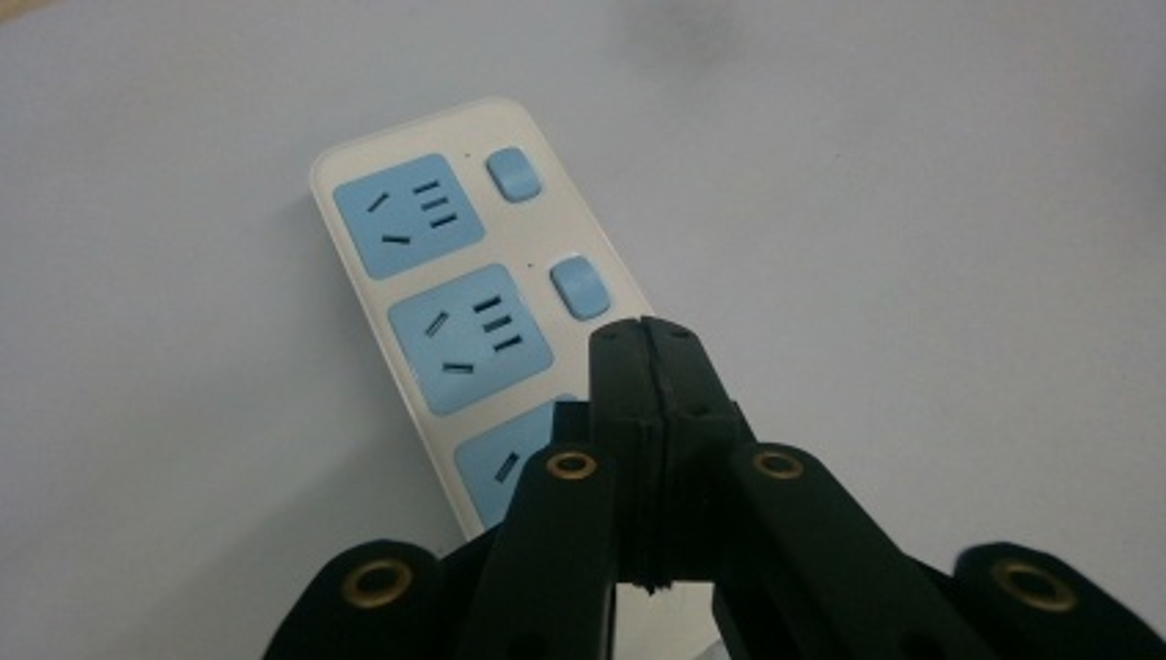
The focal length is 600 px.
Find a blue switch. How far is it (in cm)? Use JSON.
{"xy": [512, 171], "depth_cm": 17.8}
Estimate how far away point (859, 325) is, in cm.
20.6
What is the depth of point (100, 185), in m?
0.20
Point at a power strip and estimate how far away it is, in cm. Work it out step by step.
Location: (488, 270)
Edges: (382, 352), (611, 249)
Apparent size = sqrt((611 - 382)^2 + (352 - 249)^2) = 251 px
True size ≈ 6.9 cm
Distance from the camera = focal length * true size / apparent size = 600 * 6.9 / 251 = 16.5 cm
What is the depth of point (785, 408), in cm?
19.1
